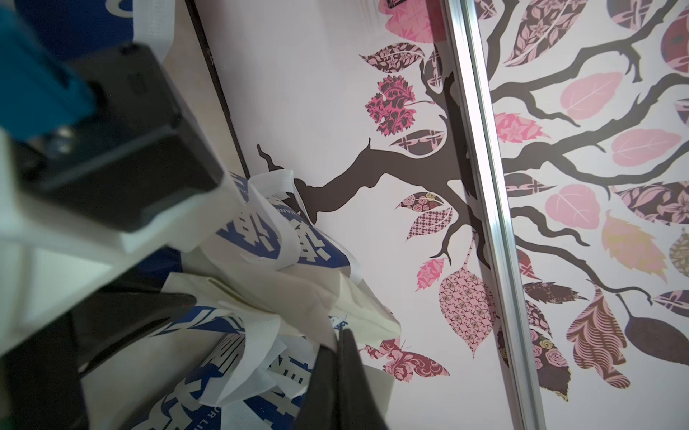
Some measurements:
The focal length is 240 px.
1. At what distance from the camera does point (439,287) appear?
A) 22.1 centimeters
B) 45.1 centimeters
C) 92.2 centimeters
B) 45.1 centimeters
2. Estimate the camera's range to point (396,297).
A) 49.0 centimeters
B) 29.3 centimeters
A) 49.0 centimeters
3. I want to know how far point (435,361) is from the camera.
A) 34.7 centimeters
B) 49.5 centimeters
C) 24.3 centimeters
B) 49.5 centimeters
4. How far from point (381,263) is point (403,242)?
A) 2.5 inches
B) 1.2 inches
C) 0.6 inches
A) 2.5 inches
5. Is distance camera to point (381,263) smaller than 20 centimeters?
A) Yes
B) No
B) No
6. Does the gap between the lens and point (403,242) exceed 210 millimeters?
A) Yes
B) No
A) Yes
